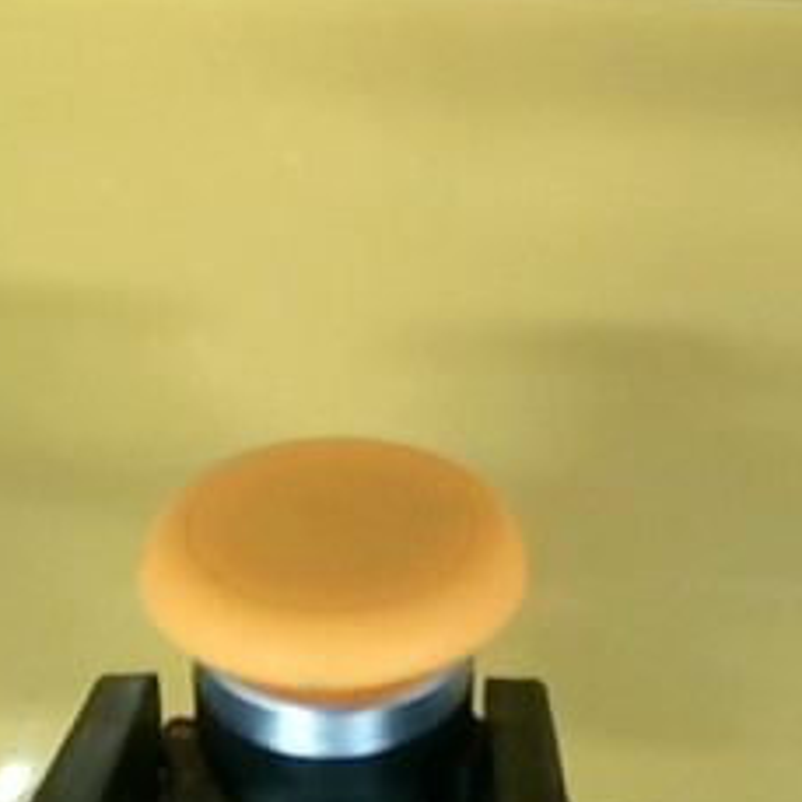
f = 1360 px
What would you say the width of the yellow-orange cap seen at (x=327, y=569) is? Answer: approx. 0.040 meters
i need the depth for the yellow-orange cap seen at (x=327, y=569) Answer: approx. 0.140 meters
